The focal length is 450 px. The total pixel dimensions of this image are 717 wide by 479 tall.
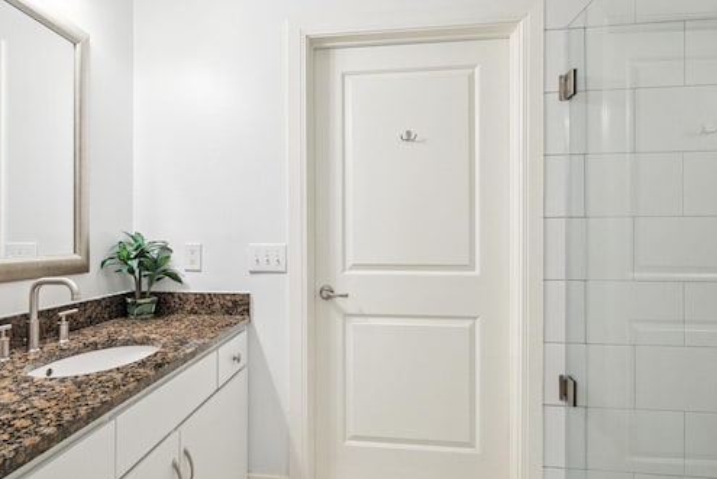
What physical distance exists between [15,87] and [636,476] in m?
2.18

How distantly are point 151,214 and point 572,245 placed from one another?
172 cm

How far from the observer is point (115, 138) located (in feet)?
5.85

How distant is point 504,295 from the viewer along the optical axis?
184 centimetres

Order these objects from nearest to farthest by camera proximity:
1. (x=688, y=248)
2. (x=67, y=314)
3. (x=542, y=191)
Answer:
1. (x=688, y=248)
2. (x=67, y=314)
3. (x=542, y=191)

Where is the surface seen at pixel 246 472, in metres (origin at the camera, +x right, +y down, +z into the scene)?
(-0.47, 0.97, 1.83)

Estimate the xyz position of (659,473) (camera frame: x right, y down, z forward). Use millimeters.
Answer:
(802, 627, 1235)

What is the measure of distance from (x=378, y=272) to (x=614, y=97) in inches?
40.5

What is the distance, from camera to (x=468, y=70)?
184cm

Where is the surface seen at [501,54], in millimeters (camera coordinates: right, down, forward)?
(572, -745, 1824)

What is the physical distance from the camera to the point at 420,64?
1.84m

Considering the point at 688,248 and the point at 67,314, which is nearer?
the point at 688,248

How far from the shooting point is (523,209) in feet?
5.71

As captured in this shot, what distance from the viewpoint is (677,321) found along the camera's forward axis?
118cm

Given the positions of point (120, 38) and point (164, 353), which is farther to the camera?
point (120, 38)

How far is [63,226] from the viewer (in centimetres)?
151

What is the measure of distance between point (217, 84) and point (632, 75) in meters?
1.49

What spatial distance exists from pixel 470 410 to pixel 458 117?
1200 mm

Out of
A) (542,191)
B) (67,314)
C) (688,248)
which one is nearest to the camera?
(688,248)

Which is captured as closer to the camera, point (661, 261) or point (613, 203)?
point (661, 261)

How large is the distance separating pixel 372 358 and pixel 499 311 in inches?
21.8

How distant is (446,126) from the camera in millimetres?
1838

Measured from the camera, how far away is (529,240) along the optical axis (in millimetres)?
1733
